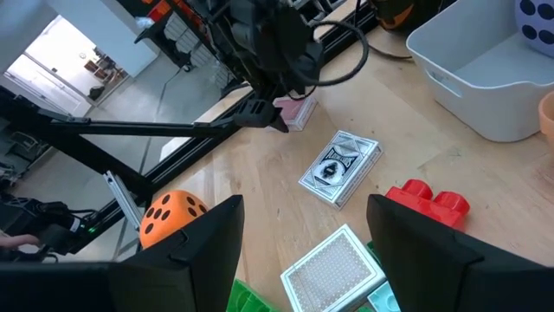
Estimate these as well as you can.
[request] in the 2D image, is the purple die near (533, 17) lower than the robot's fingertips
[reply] no
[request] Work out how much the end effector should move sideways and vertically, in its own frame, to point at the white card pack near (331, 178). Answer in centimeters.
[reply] right: 5.3, then down: 8.5
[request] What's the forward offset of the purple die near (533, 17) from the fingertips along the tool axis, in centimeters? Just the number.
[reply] 20.1
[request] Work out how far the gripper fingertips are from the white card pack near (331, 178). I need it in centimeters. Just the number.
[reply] 23.0
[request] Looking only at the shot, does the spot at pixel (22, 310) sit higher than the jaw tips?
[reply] no
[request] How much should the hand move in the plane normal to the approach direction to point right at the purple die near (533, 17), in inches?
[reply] right: 9.2, then up: 3.4
